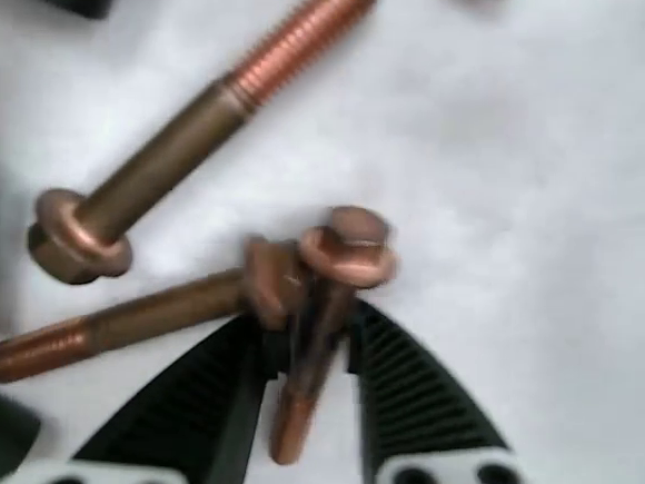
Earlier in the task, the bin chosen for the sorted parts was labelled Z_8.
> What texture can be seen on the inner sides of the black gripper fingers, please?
Ridged, with parallel grooves
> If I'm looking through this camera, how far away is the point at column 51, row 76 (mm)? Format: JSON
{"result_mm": 103}
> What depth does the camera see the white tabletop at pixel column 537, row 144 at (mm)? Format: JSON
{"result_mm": 118}
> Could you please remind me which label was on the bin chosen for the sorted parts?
The chosen bin was labelled Z_8.
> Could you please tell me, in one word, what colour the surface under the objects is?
White
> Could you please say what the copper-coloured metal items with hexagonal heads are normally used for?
Fastening parts together
